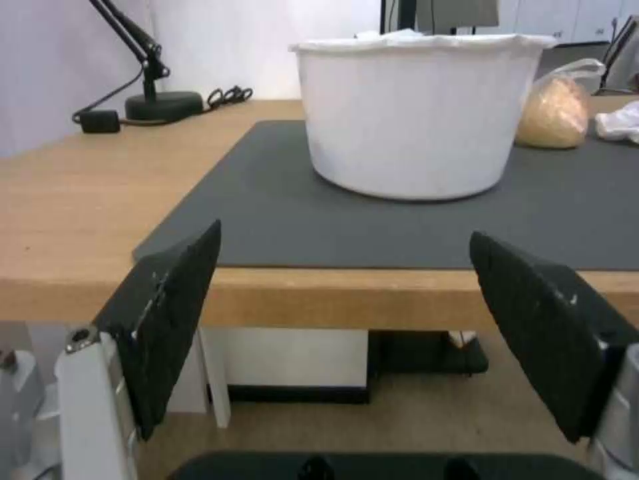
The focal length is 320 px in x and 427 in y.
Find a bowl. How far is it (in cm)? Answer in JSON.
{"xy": [417, 113], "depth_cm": 23.6}
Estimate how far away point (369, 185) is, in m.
0.271
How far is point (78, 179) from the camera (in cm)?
35.7
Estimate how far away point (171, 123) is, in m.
0.580
